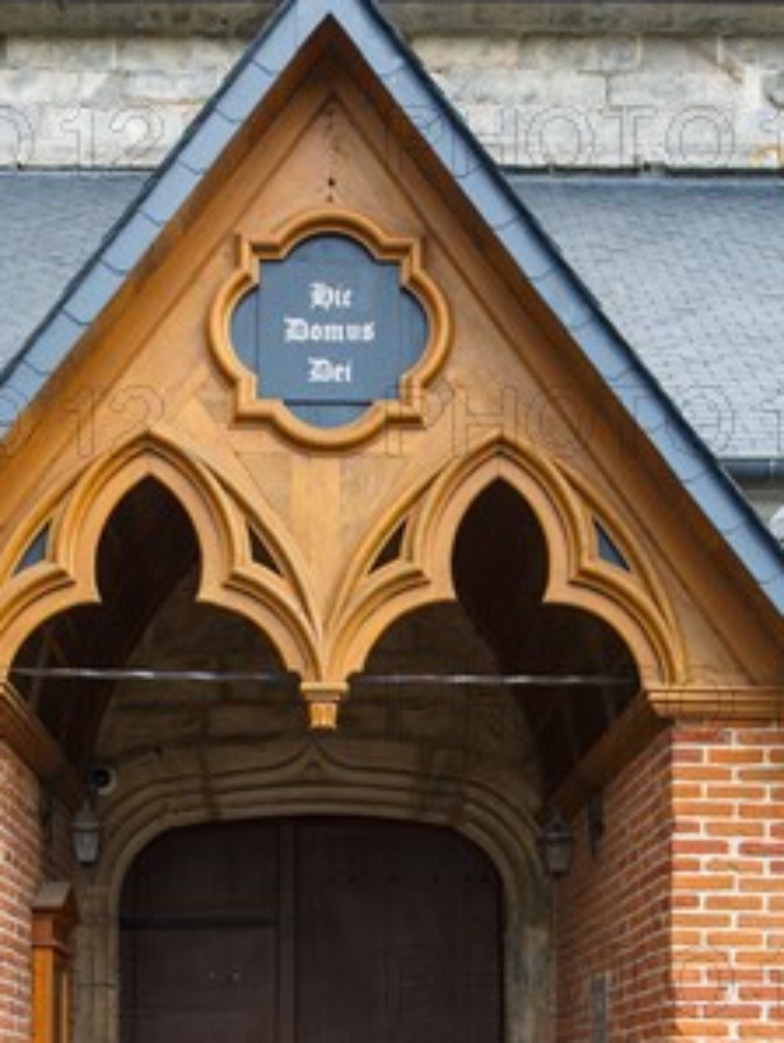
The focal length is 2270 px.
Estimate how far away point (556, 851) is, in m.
10.125
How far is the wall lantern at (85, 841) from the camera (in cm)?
1013.3
